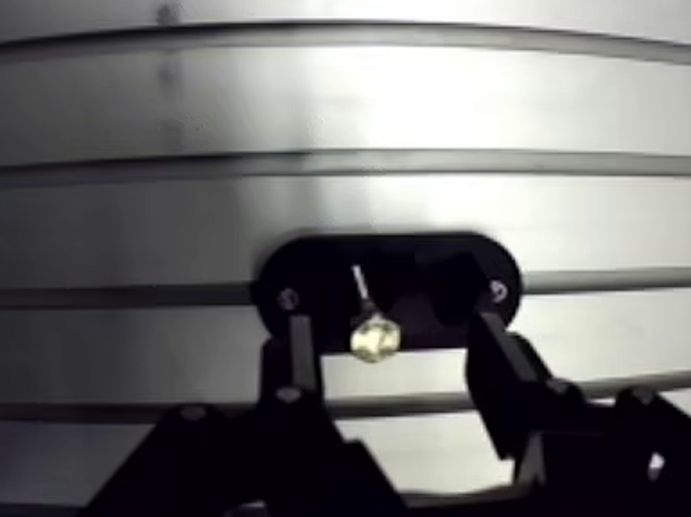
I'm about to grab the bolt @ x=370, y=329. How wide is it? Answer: 0.7 inches
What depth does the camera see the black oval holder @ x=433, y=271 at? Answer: 9.7 inches
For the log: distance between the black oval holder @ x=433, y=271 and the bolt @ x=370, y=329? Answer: 1.7 inches
